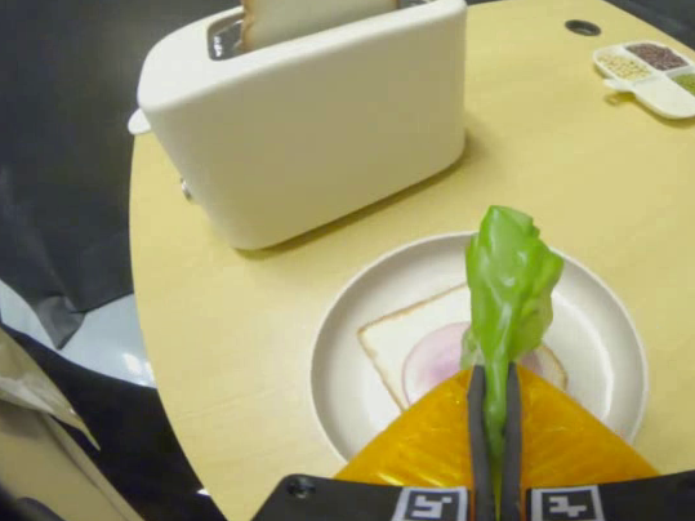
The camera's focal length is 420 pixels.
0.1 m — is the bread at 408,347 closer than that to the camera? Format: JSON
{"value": false}
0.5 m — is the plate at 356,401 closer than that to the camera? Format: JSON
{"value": true}
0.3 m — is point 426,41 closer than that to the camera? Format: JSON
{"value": true}
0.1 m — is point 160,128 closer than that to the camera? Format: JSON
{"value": false}
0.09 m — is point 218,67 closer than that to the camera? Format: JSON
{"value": false}
